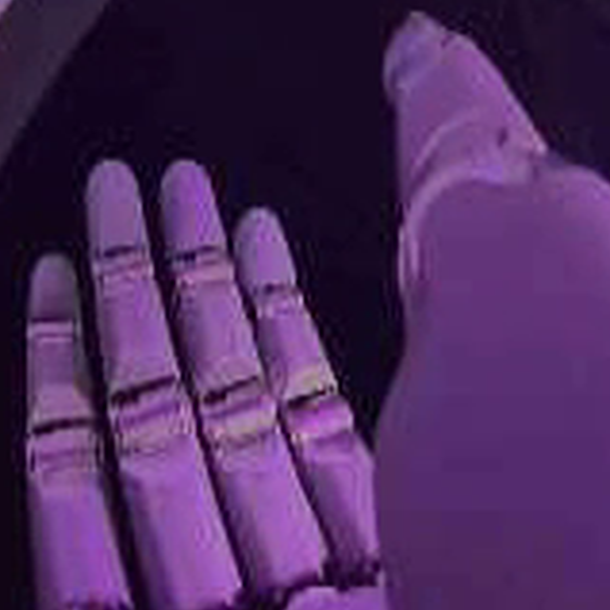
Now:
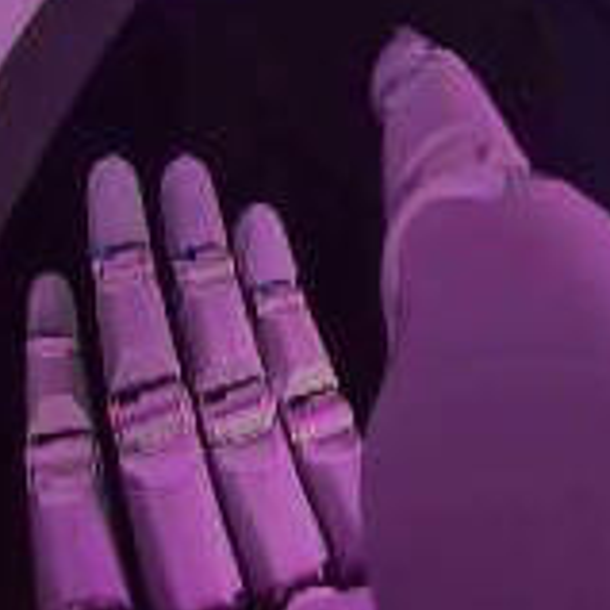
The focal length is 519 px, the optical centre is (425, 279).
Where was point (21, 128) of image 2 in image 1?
[0, 106]
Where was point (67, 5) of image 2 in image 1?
out of view
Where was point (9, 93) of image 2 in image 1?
out of view
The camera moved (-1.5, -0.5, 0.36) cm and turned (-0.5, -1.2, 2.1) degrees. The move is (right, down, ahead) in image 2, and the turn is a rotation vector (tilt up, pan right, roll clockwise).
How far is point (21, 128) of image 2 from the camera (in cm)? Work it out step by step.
Match in image 1: (0, 106)
Lens distortion: too large to triangulate
Depth by eye ≈ 22.7 cm
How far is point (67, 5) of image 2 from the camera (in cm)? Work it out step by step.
Match in image 1: out of view, so can't triangulate
Depth by eye ≈ 22.1 cm
